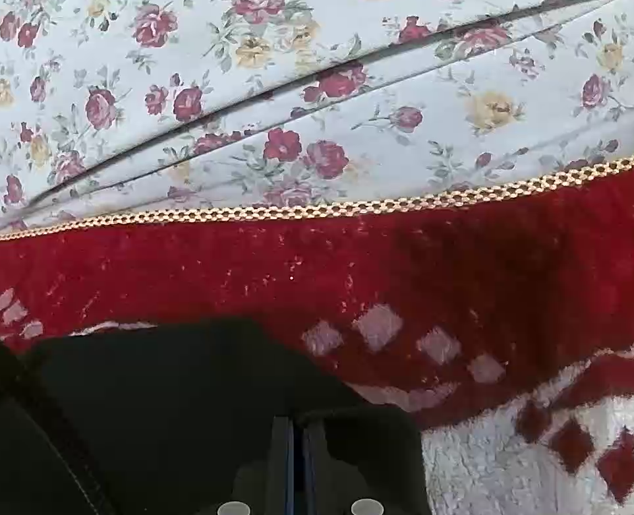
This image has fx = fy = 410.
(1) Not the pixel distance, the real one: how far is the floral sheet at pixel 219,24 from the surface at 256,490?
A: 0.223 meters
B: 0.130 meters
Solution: A
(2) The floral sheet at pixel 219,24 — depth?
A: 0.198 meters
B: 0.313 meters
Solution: A
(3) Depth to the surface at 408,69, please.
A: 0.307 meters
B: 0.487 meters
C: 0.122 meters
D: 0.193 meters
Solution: D
